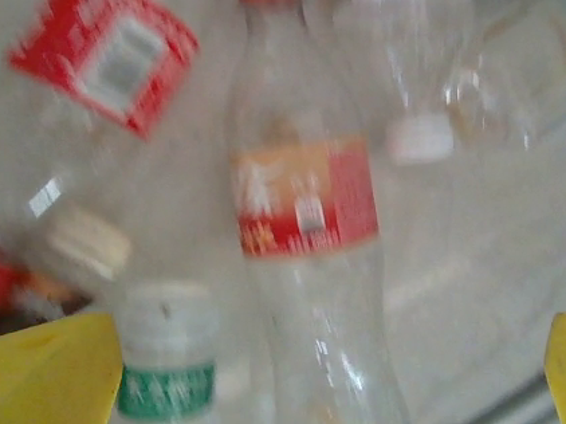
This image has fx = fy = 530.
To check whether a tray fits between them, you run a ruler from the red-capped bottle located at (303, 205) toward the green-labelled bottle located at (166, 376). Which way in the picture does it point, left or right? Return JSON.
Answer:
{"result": "left"}
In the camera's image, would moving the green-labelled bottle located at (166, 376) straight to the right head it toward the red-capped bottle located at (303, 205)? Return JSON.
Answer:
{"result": "yes"}
